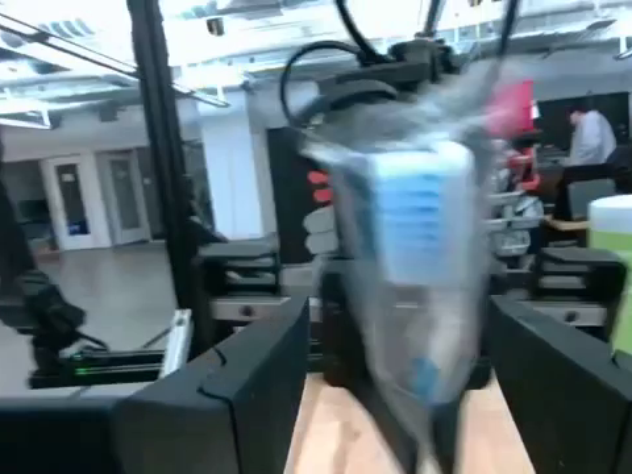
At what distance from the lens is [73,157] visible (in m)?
5.239

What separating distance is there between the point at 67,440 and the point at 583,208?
2.292 m

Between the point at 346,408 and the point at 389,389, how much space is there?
1.338 feet

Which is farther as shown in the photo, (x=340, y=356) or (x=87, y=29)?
(x=87, y=29)

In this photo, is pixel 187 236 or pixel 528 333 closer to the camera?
pixel 528 333

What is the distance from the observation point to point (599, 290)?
172 mm

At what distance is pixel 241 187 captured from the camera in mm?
5325

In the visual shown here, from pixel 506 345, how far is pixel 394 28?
14.496ft

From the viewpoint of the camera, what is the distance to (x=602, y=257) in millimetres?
167

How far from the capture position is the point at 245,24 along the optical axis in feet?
13.932

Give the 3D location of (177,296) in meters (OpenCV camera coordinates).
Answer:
(-0.195, 0.085, 0.627)

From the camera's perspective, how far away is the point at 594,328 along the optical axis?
0.174 metres

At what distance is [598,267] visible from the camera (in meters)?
0.165

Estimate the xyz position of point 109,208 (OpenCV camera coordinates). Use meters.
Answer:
(-2.424, -0.334, 5.298)

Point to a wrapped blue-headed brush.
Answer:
[414,250]

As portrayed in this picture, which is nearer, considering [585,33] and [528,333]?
[528,333]

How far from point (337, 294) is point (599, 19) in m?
5.319

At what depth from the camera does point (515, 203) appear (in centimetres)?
199.7
